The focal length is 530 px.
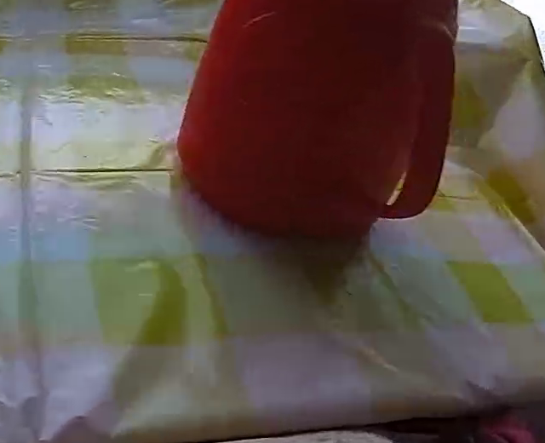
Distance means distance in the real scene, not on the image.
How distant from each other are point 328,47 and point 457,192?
240 millimetres

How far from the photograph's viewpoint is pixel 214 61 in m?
0.279

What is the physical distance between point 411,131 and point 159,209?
138 millimetres

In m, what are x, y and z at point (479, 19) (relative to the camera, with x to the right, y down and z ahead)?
(0.213, -0.224, 0.495)

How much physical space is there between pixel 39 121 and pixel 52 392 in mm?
213

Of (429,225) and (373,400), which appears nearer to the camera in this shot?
(373,400)

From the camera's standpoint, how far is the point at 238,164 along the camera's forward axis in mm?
278

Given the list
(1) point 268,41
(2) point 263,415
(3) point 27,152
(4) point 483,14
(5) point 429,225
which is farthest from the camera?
(4) point 483,14

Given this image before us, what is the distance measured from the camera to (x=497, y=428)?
0.257 m

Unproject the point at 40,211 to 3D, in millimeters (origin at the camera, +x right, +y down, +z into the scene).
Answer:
(-118, -10, 255)

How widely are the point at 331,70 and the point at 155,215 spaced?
0.119 m

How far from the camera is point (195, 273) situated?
251 mm

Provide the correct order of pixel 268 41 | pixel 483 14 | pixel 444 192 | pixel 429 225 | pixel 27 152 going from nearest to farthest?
pixel 268 41
pixel 27 152
pixel 429 225
pixel 444 192
pixel 483 14

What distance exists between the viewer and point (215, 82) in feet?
0.906

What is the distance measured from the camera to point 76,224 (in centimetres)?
25.4

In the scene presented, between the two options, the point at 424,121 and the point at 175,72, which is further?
the point at 175,72

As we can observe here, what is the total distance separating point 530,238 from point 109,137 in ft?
1.123

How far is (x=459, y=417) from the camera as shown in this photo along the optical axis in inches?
10.05

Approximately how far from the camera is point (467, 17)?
50.4 centimetres

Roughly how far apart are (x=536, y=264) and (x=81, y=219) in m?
0.339

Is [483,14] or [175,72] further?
[483,14]

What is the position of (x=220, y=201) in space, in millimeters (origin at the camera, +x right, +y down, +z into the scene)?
(-29, -12, 296)

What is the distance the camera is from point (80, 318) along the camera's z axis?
0.209m
